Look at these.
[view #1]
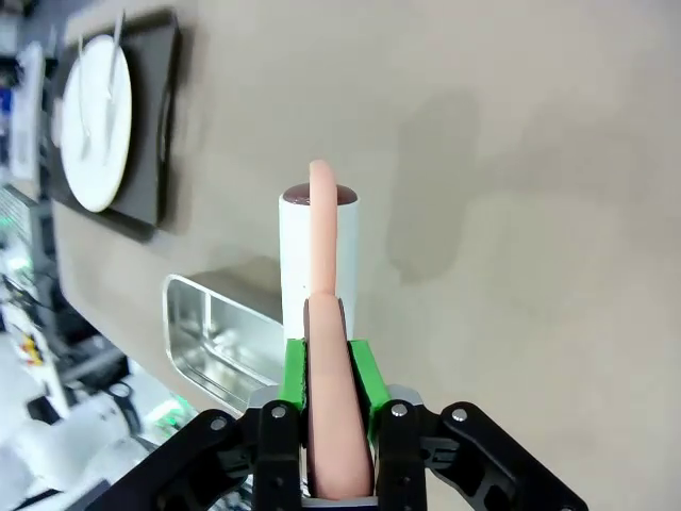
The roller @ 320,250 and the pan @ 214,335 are 328 mm apart.
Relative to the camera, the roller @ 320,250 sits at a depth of 166 mm.
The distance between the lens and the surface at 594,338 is 243 mm.
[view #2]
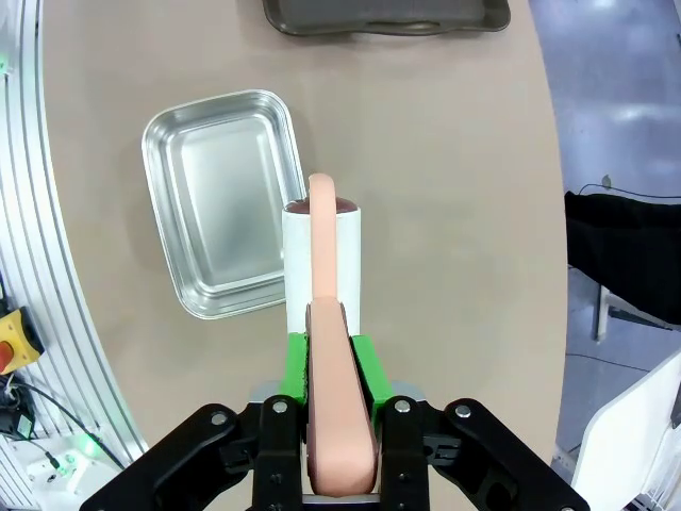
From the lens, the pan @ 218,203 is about 358 mm away.
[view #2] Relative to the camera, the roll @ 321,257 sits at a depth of 170 mm.
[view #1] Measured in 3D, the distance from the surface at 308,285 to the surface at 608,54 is 253 mm.
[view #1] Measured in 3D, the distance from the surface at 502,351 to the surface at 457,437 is 210 mm.
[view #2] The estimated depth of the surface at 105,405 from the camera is 504 mm.
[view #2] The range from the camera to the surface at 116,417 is 510 mm.
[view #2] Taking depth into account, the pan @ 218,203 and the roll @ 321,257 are 224 mm apart.
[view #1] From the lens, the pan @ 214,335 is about 445 mm away.
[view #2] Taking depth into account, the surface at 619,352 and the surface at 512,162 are 1899 mm apart.
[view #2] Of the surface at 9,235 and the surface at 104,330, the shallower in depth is the surface at 104,330.
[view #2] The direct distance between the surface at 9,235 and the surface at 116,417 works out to 329 mm.
